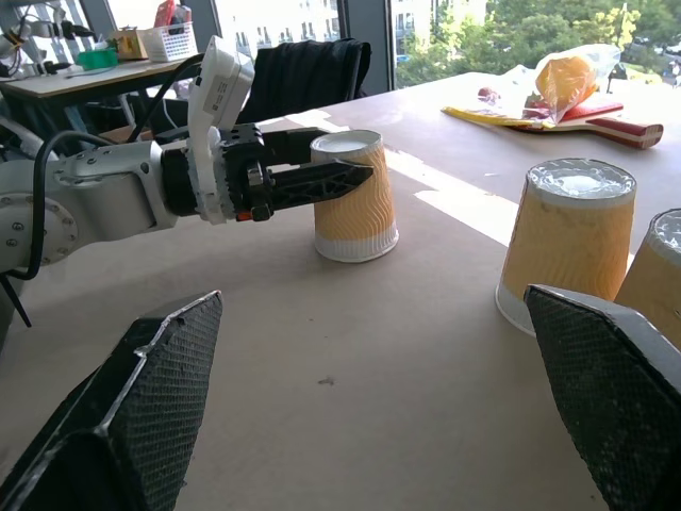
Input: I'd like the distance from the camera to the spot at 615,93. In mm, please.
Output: 619 millimetres
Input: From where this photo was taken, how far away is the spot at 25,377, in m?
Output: 0.277 metres
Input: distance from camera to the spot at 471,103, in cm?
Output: 63.8 centimetres
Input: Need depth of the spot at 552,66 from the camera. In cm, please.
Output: 51.8 centimetres
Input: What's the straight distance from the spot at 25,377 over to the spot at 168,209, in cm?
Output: 14.4 centimetres
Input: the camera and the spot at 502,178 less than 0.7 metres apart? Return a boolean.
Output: True
